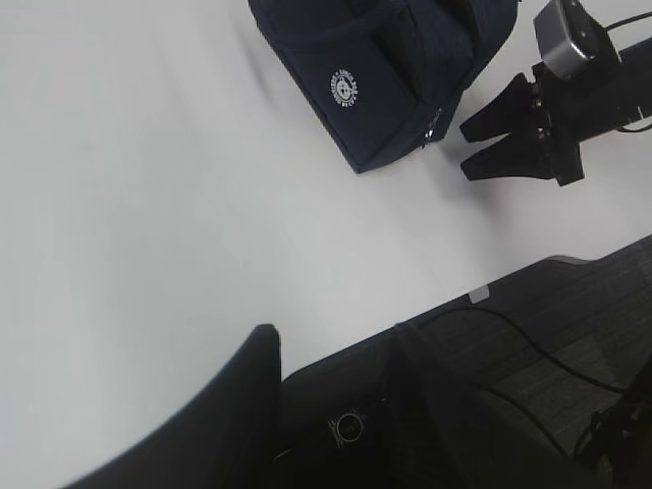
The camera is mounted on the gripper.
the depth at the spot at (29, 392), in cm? 41.6 cm
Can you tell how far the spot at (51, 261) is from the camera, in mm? 452 mm
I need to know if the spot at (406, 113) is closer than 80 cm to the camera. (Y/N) Y
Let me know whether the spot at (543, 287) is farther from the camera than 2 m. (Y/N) N
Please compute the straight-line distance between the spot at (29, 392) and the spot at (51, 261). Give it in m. 0.112 m
